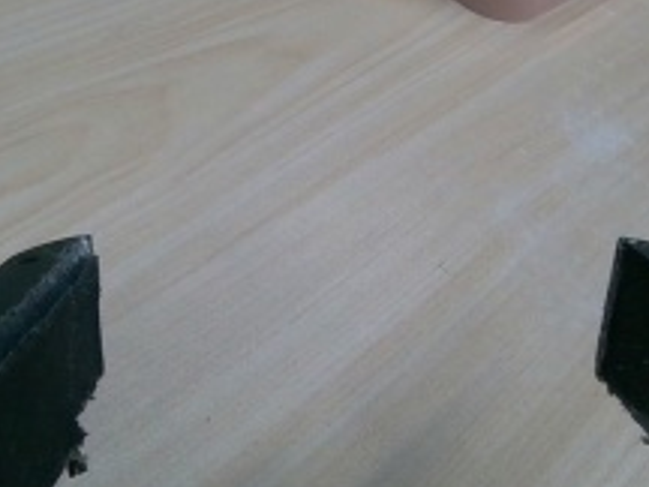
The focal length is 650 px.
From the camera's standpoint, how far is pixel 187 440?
0.479ft

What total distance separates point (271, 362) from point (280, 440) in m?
0.02

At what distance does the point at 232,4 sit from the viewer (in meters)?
0.25

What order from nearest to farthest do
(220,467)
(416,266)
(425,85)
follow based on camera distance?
(220,467)
(416,266)
(425,85)

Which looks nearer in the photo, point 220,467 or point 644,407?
point 644,407

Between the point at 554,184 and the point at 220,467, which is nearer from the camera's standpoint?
the point at 220,467

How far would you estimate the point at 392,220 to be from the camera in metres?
0.20

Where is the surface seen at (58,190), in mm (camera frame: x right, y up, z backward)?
(-75, 15, -181)

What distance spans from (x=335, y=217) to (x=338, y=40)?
3.43 inches

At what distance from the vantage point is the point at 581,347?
0.18 m

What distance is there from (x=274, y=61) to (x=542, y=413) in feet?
0.48

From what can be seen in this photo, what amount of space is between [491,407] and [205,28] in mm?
164

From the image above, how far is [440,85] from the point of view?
0.790 ft

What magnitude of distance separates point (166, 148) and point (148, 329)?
6.3cm

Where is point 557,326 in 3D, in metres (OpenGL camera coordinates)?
(0.064, -0.023, -0.184)

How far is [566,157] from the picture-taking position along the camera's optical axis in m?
0.23

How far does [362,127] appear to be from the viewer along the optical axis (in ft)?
0.72

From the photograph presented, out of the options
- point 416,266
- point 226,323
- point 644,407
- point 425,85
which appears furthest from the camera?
point 425,85

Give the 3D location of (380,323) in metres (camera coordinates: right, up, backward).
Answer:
(0.014, -0.021, -0.174)

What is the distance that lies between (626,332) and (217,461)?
91mm

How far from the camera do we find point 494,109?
0.779 ft

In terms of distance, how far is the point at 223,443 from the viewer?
14.7cm

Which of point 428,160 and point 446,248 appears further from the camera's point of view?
point 428,160
